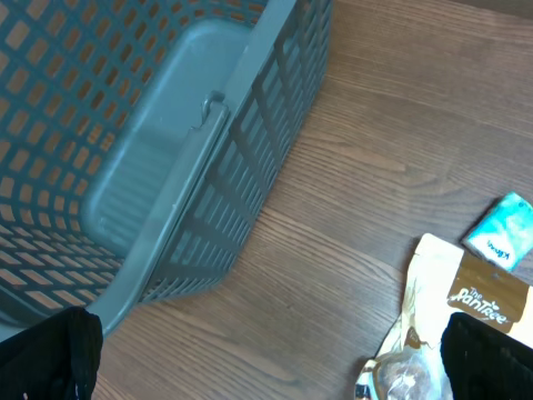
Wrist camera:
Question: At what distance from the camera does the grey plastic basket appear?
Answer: I'd estimate 47.2 centimeters.

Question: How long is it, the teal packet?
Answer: My estimate is 7.5 centimeters.

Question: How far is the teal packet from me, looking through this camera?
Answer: The teal packet sits about 37.5 centimeters away.

